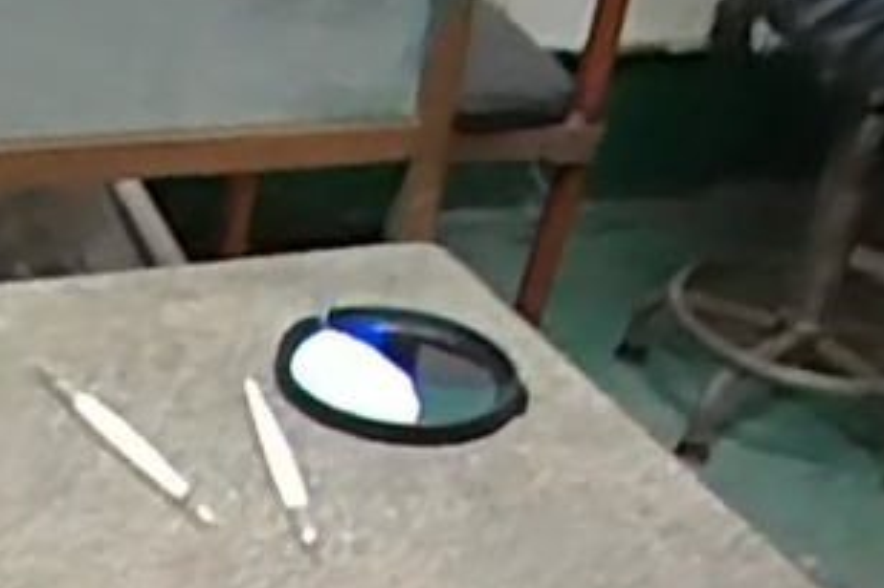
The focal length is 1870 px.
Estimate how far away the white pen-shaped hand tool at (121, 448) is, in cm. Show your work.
Edge pixels: (40, 366), (215, 524)
Real size parallel to the image plane: about 11.0 cm
Size in pixels = sqrt((215 - 40)^2 + (524 - 366)^2) = 236 px
Distance = focal length * real size / size in pixels = 1870 * 11.0 / 236 = 87.2 cm
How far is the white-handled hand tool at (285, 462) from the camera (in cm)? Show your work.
Edge pixels: (246, 378), (313, 546)
Real size parallel to the image plane: about 8.4 cm
Size in pixels = sqrt((313 - 246)^2 + (546 - 378)^2) = 181 px
Distance = focal length * real size / size in pixels = 1870 * 8.4 / 181 = 86.8 cm
